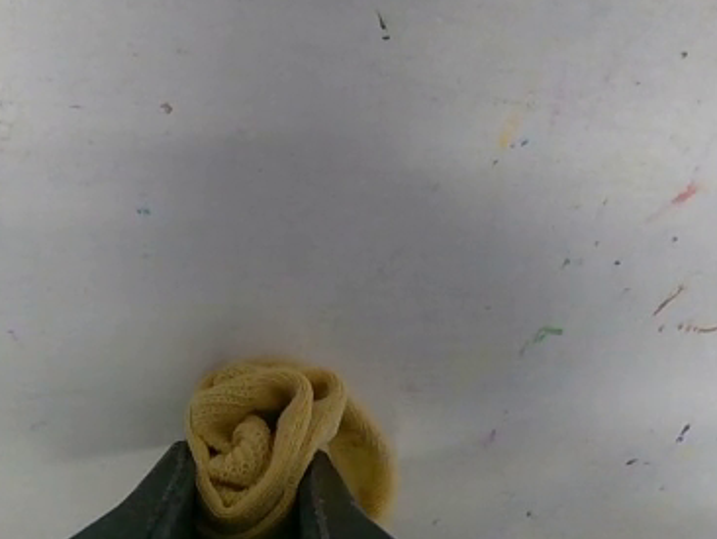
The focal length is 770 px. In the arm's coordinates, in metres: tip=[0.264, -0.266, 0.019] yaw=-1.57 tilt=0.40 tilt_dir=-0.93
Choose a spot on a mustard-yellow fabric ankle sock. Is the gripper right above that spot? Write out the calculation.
Mustard-yellow fabric ankle sock: pixel (263, 416)
Spot straight below the gripper: (237, 421)
Error right in the image ≈ 0.002 m
Error up in the image ≈ 0.009 m
Image right, in the arm's axes = (cos(yaw), sin(yaw)) = (cos(-1.57), sin(-1.57)) = (0.001, -1.000)
Image up, in the arm's axes = (-sin(yaw), cos(yaw)) = (1.000, 0.001)
Move = error right * image right + error up * image up = 0.002 * (0.001, -1.000) + 0.009 * (1.000, 0.001) = (0.009, -0.002) m
Goal = tip + move = (0.264, -0.266) + (0.009, -0.002) = (0.273, -0.268) m
Distance to move = sqrt(0.009^2 + (-0.002)^2) = 0.009 m
Lined up (within 0.02 m)? 0.009 < 0.02, so yes
